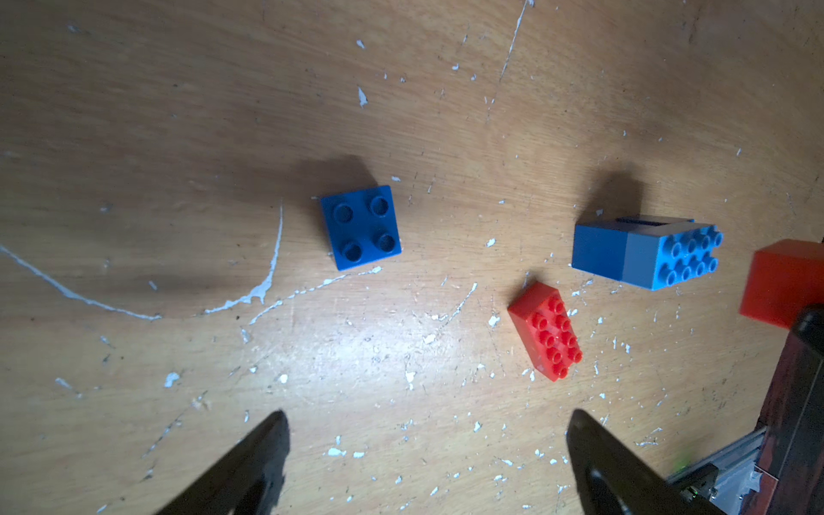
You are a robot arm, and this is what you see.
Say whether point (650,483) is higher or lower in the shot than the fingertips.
lower
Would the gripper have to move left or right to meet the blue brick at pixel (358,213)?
left
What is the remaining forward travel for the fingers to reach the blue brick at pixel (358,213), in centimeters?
6.3
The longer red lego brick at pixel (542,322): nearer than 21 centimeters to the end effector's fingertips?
yes
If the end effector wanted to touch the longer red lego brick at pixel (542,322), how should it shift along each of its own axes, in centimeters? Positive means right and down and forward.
8.4, 3.8, 9.7
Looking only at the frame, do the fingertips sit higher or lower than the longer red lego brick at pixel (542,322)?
lower
